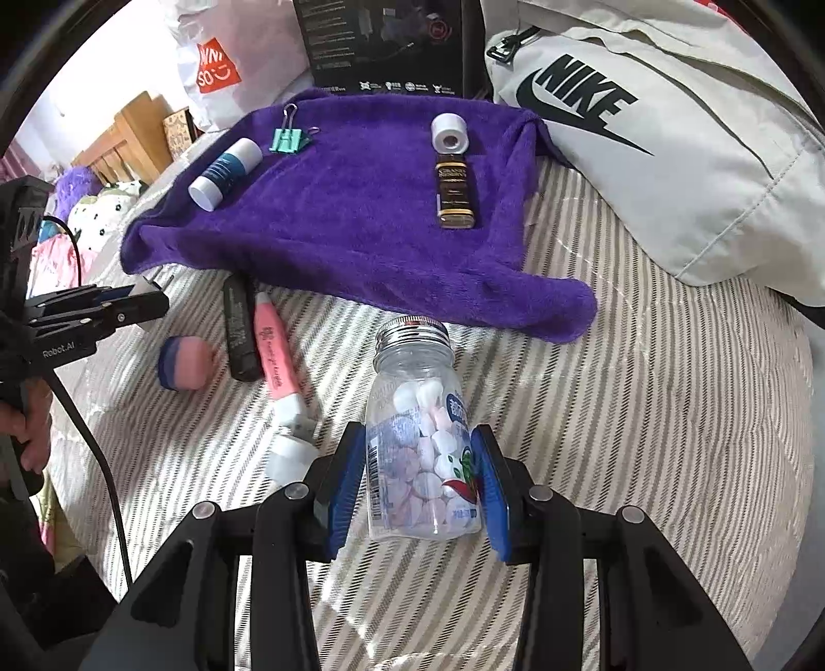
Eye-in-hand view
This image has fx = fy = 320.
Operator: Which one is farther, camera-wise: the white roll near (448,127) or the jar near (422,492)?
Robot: The white roll
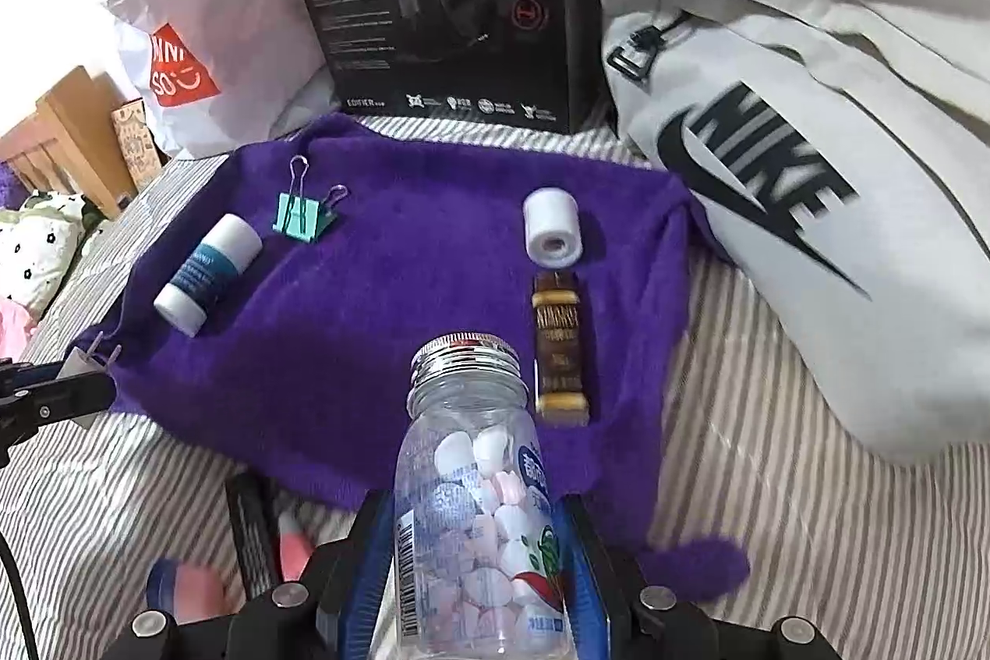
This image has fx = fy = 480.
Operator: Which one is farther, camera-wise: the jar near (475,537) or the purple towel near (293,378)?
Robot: The purple towel
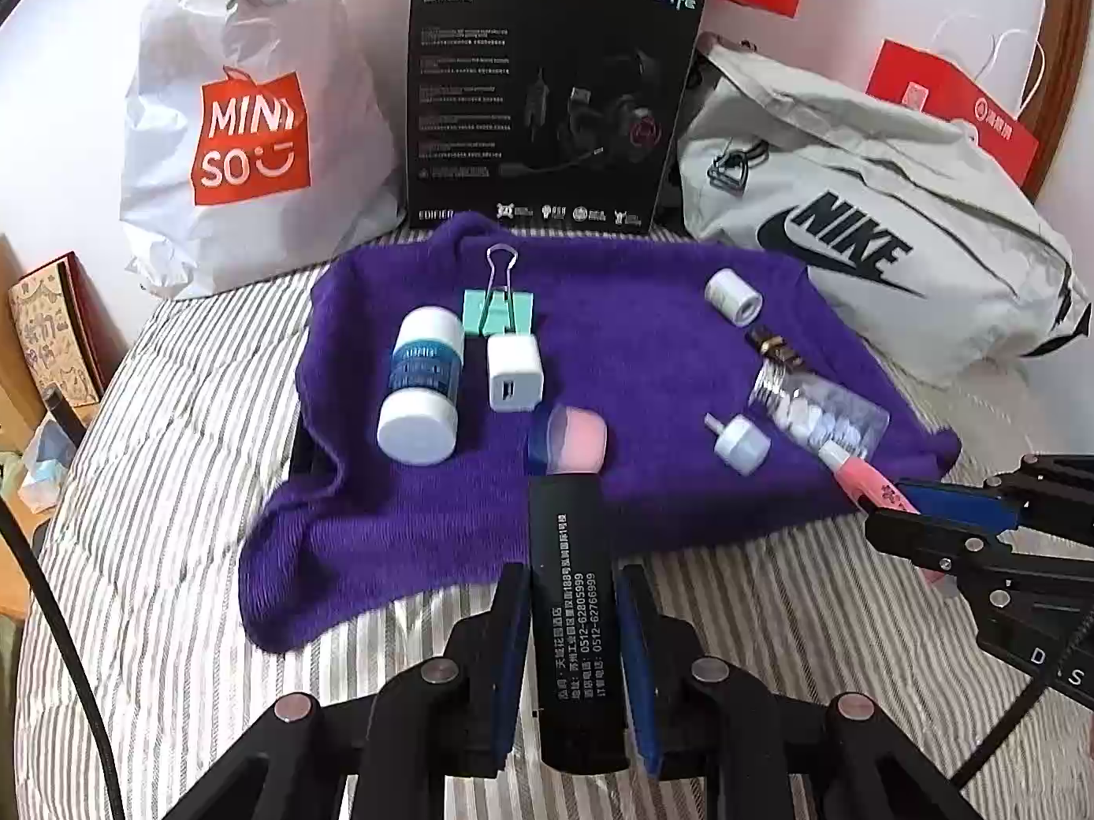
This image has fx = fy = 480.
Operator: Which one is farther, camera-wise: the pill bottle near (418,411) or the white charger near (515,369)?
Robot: The white charger
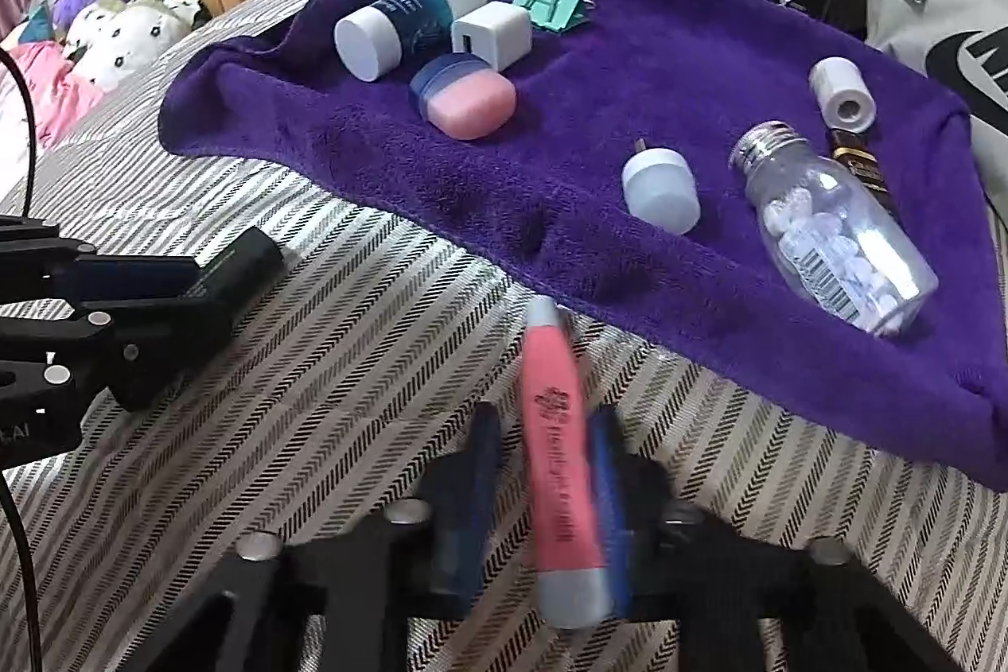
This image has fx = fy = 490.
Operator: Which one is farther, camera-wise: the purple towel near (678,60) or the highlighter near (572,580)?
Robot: The purple towel
